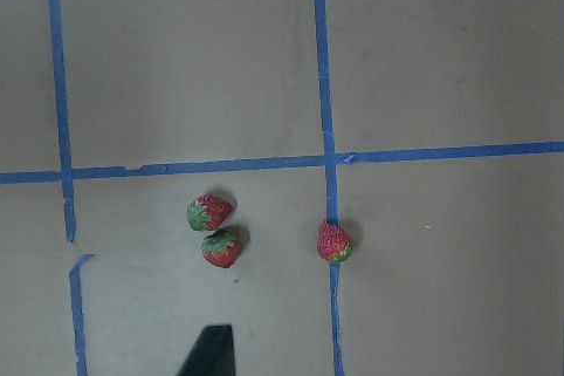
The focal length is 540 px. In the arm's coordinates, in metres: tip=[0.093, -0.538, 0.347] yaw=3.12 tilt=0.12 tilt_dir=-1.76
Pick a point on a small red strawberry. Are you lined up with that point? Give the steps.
Small red strawberry: pixel (208, 212)
Where the gripper would land: (365, 205)
Offset right in the picture ~ -0.139 m
Offset up in the picture ~ 0.000 m
Picture right, in the arm's axes = (cos(yaw), sin(yaw)) = (cos(3.12), sin(3.12)) = (-1.000, 0.022)
Picture up, in the arm's axes = (-sin(yaw), cos(yaw)) = (-0.022, -1.000)
Move = offset right * picture right + offset up * picture up = -0.139 * (-1.000, 0.022) + 0.000 * (-0.022, -1.000) = (0.139, -0.003) m
Goal = tip + move = (0.093, -0.538) + (0.139, -0.003) = (0.232, -0.541) m
Distance to move = sqrt(0.139**2 + (-0.003)**2) = 0.139 m
Lined up (within 0.02 m)? 0.139 >= 0.02, so no
